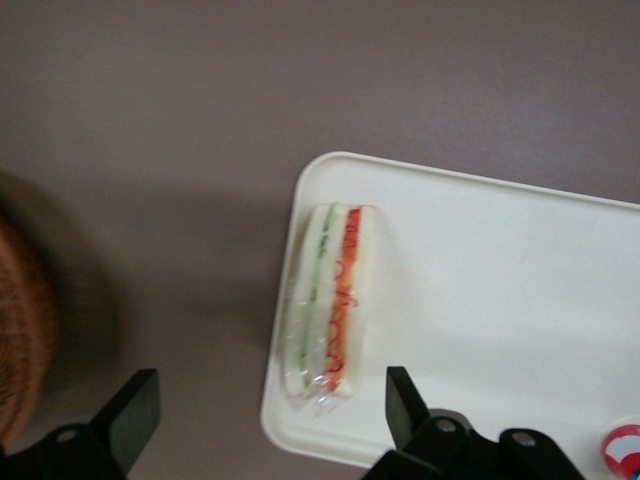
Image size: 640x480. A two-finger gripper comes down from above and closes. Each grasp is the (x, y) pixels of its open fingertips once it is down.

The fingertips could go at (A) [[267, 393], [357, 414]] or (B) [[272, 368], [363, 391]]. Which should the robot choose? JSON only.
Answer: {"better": "B", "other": "misses"}

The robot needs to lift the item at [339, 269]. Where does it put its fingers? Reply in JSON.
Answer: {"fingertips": [[263, 328], [383, 365]]}

